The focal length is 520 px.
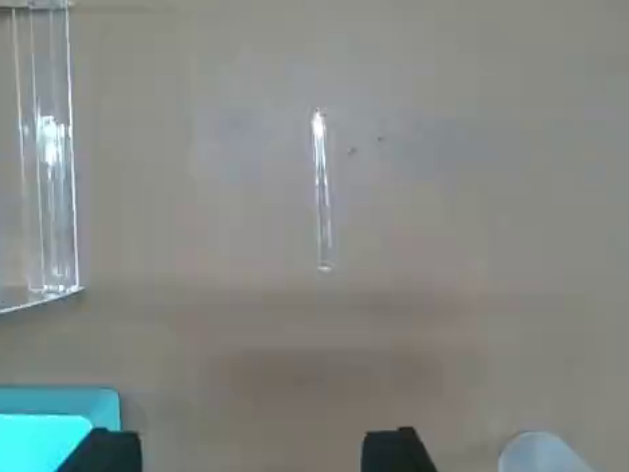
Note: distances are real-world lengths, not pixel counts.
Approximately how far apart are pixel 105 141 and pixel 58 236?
0.394 feet

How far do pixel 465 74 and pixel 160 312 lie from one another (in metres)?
0.428

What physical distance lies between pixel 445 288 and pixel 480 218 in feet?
0.284

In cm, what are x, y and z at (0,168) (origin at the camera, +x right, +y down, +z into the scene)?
(-35.4, -7.6, 57.2)

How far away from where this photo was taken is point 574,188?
1.938 ft

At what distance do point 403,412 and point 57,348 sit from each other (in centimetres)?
41.5

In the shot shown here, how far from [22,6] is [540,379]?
28.14 inches

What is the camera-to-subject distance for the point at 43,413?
505 millimetres

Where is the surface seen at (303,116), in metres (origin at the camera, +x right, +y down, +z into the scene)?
(-0.013, -0.130, 0.578)

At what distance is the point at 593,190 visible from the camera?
0.591 m

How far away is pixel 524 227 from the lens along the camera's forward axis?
23.33 inches

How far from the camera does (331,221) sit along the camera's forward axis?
0.586m

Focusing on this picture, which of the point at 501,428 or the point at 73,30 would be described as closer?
the point at 73,30

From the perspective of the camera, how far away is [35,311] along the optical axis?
0.584 metres

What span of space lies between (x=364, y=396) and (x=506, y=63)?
39.9 centimetres

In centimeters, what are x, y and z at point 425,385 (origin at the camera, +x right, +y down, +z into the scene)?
(12.9, 17.4, 60.1)

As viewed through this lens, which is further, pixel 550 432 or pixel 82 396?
pixel 550 432

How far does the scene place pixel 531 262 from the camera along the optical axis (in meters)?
0.595

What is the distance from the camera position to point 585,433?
0.610 metres

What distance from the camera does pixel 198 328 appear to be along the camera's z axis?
1.935 ft
